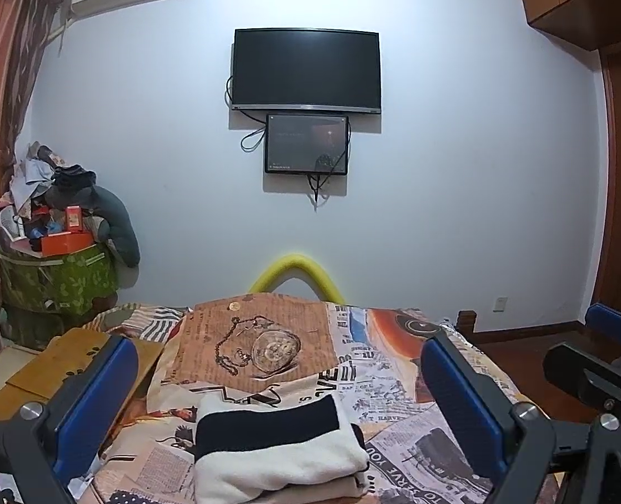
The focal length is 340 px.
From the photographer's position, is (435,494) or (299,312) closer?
(435,494)

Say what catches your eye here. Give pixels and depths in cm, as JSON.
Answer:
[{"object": "bed", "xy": [406, 445], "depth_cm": 46.0}]

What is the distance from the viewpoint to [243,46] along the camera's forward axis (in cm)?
144.5

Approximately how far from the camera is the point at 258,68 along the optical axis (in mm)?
1475

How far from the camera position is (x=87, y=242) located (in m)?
1.414

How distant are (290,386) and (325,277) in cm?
113.9

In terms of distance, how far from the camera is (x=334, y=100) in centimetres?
152.7

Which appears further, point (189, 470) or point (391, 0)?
point (391, 0)

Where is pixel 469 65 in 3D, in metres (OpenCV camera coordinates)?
(0.919, -1.028, 1.563)

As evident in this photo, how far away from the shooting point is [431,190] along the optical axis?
1716 mm

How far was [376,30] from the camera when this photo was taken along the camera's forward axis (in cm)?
150.9

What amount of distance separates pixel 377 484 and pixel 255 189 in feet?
4.874

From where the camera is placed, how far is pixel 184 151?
1613 millimetres

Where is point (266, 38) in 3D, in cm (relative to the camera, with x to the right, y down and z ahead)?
(-19.5, -105.6, 144.1)

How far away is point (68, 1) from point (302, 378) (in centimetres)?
248.7

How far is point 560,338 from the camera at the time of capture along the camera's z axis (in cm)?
190.1

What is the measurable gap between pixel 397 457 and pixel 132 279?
5.742 feet

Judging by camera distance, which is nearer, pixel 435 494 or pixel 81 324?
pixel 435 494
